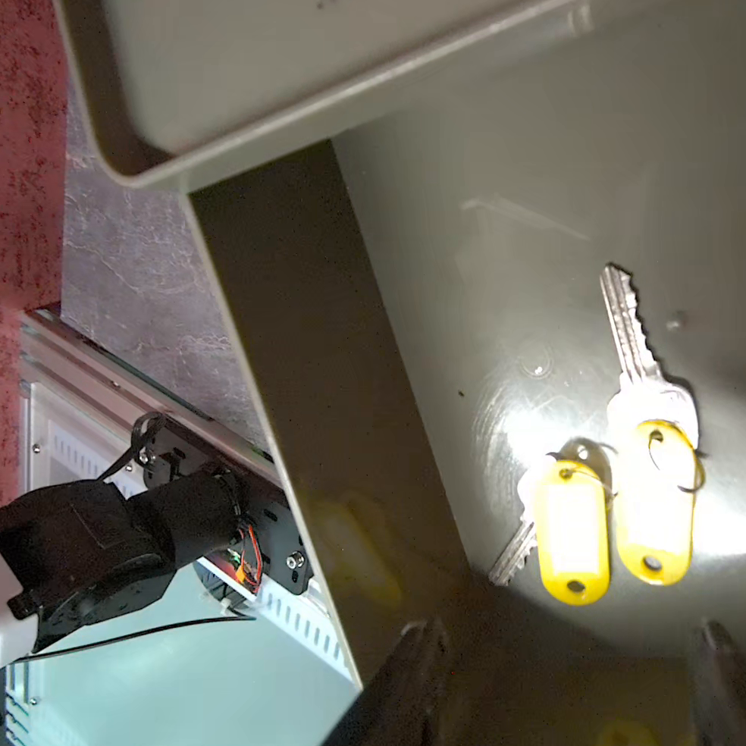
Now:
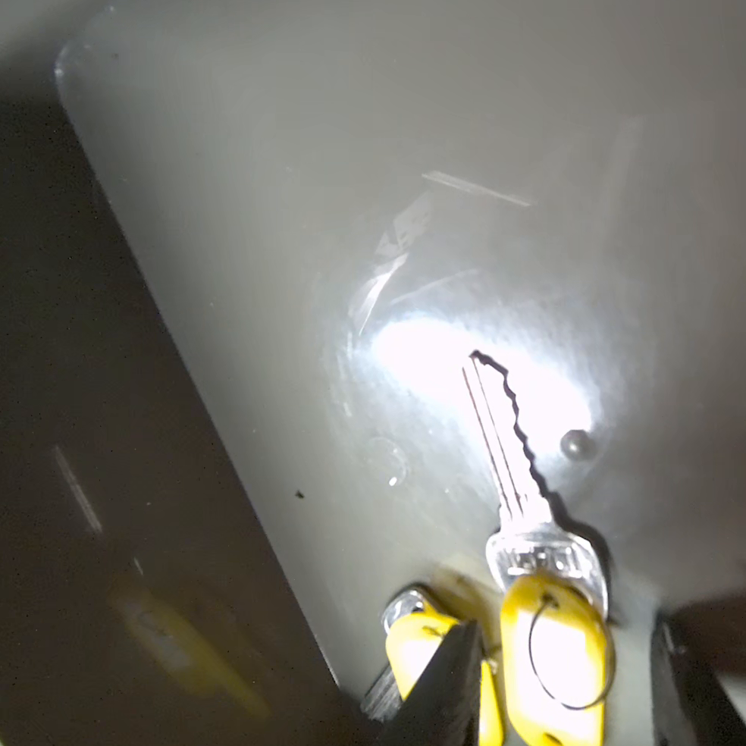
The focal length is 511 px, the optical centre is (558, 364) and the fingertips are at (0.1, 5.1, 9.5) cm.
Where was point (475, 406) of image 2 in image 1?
[608, 301]
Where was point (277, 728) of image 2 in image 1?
[414, 608]
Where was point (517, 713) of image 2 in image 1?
[623, 544]
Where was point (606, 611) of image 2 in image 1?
[697, 442]
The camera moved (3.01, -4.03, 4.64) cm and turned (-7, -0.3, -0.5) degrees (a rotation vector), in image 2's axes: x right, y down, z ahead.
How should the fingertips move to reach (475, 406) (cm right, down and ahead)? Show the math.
Same point in image 1: (608, 301)
Lens distortion: small
With the camera's turn undone = (608, 301) rotated by (7, 0.3, 0.5) degrees = (613, 237)
Parallax in y = 237 − 406 = -169 px
Pixels from centre = 237 − 364 = -127 px
Depth = (focal length × move down − pixels from centre × move ahead) / parallax = (511 × (-4.03) − (-127) × 4.64) / (-169) = (-2059.33 − (-589.28)) / (-169) = -1470.05 / (-169) = 8.7 cm
Right of the camera = (x − centre x) × depth / focal length = (475 − 558) × 8.7 / 511 = -1.4 cm
Down from the camera = (y − centre y) × depth / focal length = (406 − 364) × 8.7 / 511 = 0.7 cm
Offset = (right, down, depth) − fingertips = (-1.4, 0.7, 8.7) − (0.1, 5.1, 9.5) = (-1.5, -4.4, -0.8) cm
If I closed now, would that point be between the fingertips? no
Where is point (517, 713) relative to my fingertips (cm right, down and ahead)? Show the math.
Same point in image 1: (623, 544)
Lens distortion: small
With the camera's turn undone = (623, 544) rotated by (7, 0.3, 0.5) degrees = (622, 477)
Parallax in y = 477 − 713 = -236 px
Pixels from centre = 477 − 364 = 113 px
Depth = (focal length × move down − pixels from centre × move ahead) / parallax = (511 × (-4.03) − 113 × 4.64) / (-236) = (-2059.33 − 524.32) / (-236) = -2583.65 / (-236) = 10.9 cm
Right of the camera ≈ -0.9 cm
Down from the camera ≈ 7.0 cm
Offset = (right, down, depth) − fingertips = (-0.9, 7.0, 10.9) − (0.1, 5.1, 9.5) = (-1.0, 1.9, 1.4) cm
If I closed now, would that point be between the fingertips? no
